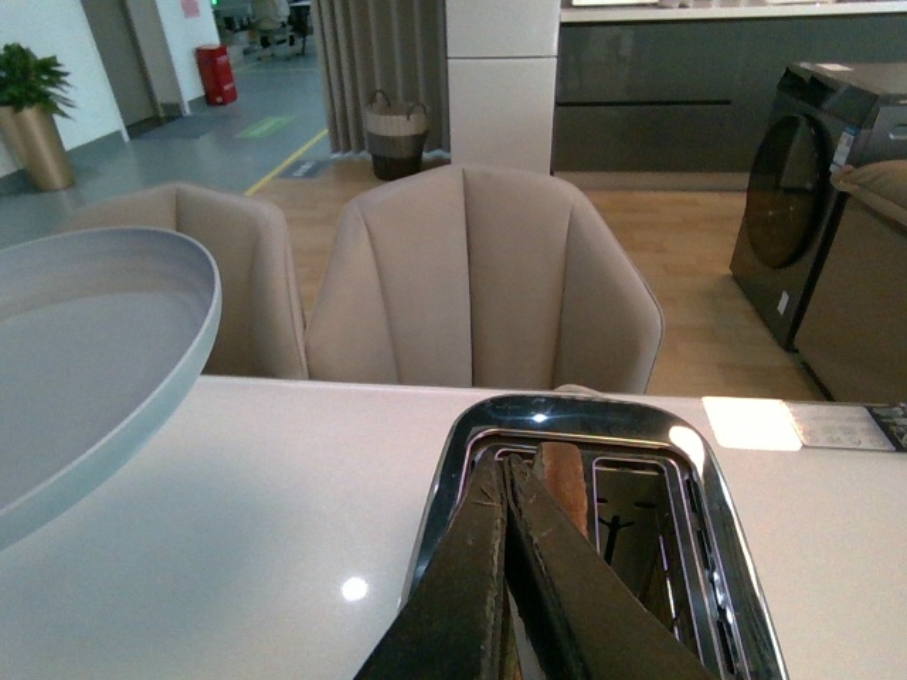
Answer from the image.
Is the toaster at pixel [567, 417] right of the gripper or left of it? Right.
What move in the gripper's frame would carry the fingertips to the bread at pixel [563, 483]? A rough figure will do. 0.04 metres right, 0.10 metres down, 0.10 metres forward.
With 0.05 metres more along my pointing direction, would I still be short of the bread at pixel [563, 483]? Yes.
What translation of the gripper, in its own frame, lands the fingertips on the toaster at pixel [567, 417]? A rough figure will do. 0.06 metres right, 0.13 metres down, 0.19 metres forward.
